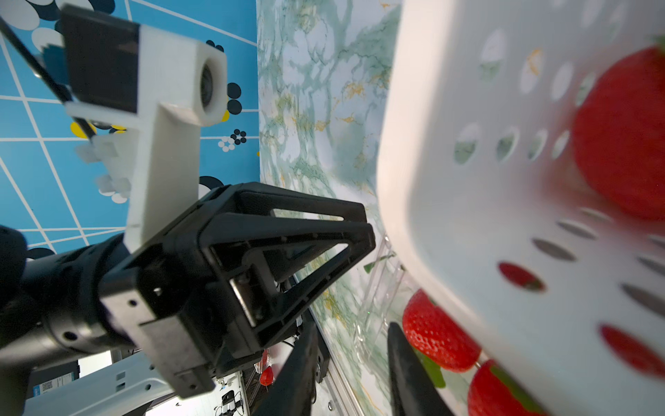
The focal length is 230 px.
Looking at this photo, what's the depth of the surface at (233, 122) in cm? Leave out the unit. 46.5
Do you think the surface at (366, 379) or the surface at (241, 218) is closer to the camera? surface at (241, 218)
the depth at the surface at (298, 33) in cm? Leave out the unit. 25.5
